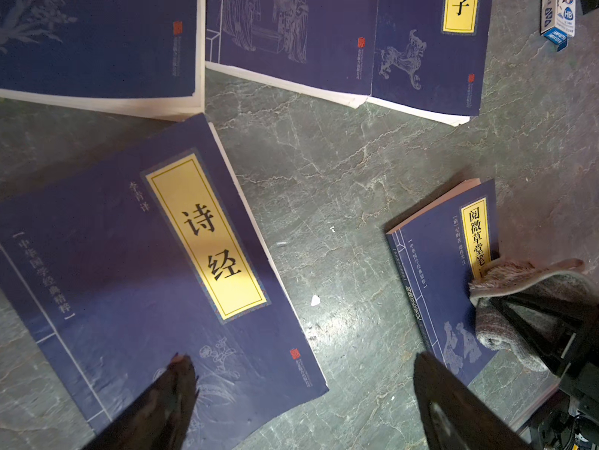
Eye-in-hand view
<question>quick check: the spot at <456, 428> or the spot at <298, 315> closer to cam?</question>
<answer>The spot at <456, 428></answer>
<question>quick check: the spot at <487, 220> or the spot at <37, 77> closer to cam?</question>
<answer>The spot at <37, 77></answer>
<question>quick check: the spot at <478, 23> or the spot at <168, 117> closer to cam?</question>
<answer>The spot at <168, 117></answer>
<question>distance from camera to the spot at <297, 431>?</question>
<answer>About 21.0 cm</answer>
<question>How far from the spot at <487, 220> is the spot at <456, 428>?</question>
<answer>About 27.1 cm</answer>
